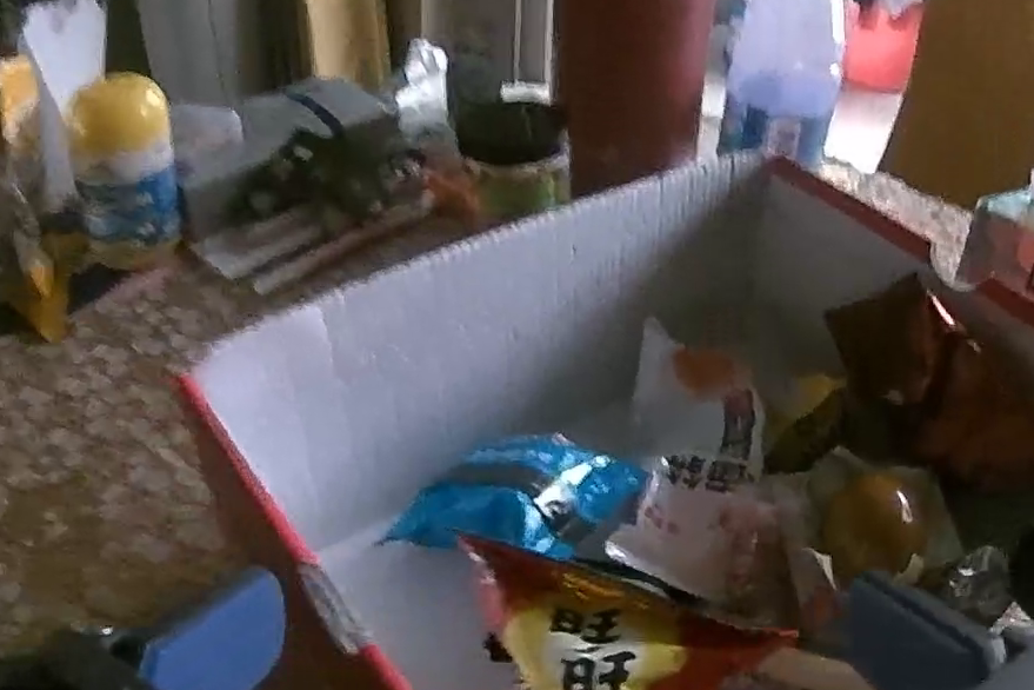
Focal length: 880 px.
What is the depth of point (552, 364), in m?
0.360
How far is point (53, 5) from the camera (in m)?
1.248
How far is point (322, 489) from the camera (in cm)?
31.2
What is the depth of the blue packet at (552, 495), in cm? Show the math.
Actual size ~ 7.3 cm
Edges: (430, 484), (632, 503)
Size in the image = sqrt((632 - 430)**2 + (503 - 484)**2) = 203 px
Distance from the camera = focal length * actual size / size in the image = 880 * 7.3 / 203 = 31.6 cm
